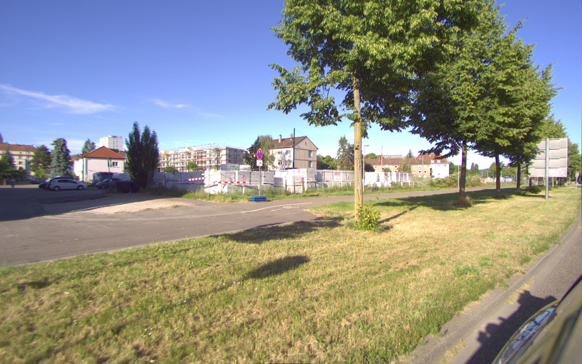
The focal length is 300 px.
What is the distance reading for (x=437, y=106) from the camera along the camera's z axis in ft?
49.7

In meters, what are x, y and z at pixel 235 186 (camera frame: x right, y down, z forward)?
(-3.31, 0.51, 19.48)

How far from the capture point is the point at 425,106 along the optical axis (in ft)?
53.0

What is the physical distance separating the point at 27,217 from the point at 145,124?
1867 centimetres

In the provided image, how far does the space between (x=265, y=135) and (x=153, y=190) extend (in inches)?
1916

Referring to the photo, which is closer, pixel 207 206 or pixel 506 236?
pixel 506 236

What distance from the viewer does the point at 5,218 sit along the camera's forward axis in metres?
12.0

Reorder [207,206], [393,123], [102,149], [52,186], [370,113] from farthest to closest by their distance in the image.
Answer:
[102,149]
[52,186]
[207,206]
[370,113]
[393,123]

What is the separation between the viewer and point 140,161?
92.4 ft

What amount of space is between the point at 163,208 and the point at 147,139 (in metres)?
17.0

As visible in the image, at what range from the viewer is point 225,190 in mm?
19077

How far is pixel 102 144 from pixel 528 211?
85.7m

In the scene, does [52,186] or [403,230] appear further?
[52,186]

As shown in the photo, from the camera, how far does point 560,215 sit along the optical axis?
10890mm

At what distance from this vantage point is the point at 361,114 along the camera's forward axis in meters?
8.82

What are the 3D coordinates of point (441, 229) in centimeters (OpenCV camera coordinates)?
(451, 142, 877)

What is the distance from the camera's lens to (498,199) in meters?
19.3

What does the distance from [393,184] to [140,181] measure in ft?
87.0

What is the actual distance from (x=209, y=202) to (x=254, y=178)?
604 cm

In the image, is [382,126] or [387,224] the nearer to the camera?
[387,224]

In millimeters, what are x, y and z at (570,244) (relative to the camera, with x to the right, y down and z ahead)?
(6715, 1502, 7131)

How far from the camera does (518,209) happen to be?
44.0 ft

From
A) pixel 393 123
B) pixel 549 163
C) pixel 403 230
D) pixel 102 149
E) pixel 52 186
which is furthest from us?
pixel 102 149
